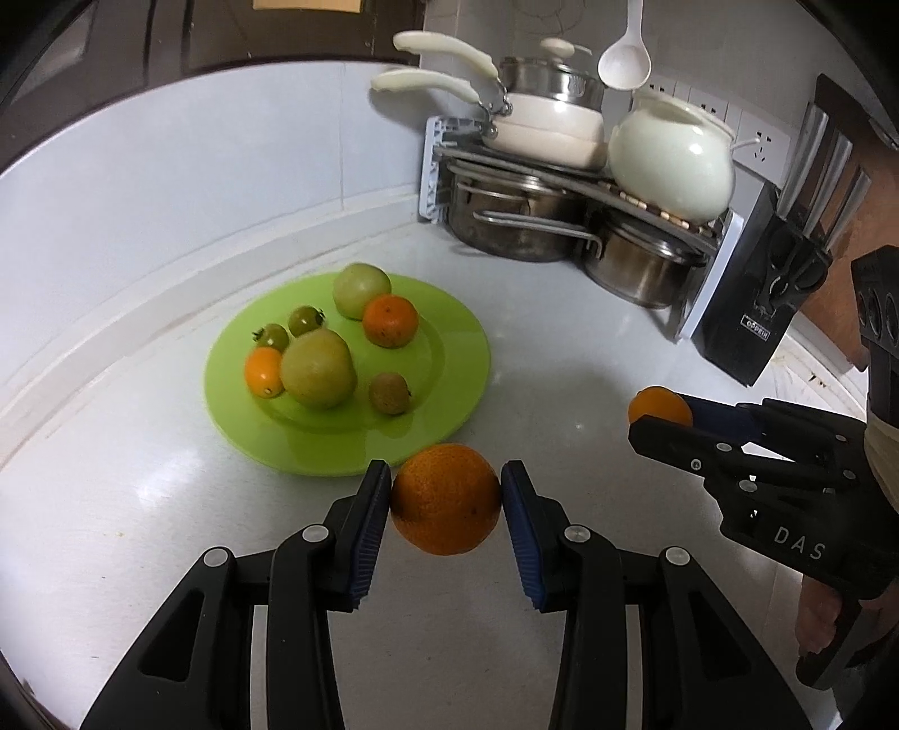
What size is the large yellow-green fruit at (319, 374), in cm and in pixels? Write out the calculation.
Physical size ≈ 4.9 cm
Endpoints: (303, 334), (332, 407)
Size in the image = sqrt((332 - 303)^2 + (407 - 334)^2) = 79 px
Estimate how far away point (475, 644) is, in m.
0.134
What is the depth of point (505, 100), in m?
0.316
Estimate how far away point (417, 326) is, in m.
0.268
